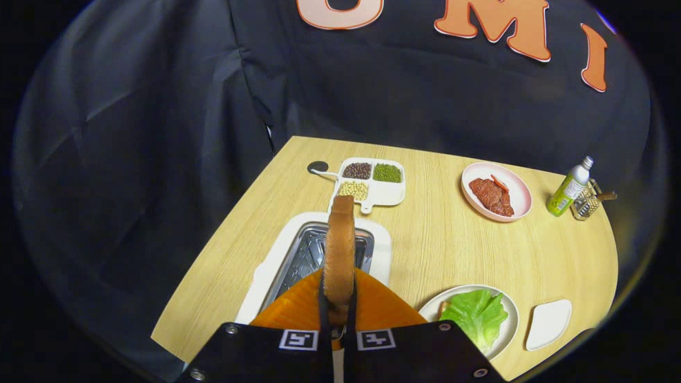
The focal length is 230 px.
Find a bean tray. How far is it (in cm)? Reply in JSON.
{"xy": [371, 183], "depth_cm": 51.4}
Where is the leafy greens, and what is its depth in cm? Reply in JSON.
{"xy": [477, 314], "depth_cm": 23.6}
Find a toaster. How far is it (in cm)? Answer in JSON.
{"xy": [312, 252], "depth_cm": 25.8}
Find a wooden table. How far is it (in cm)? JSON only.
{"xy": [436, 239], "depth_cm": 40.1}
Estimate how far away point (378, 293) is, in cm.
10.2
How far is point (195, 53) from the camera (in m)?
0.53
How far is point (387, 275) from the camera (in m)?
0.19
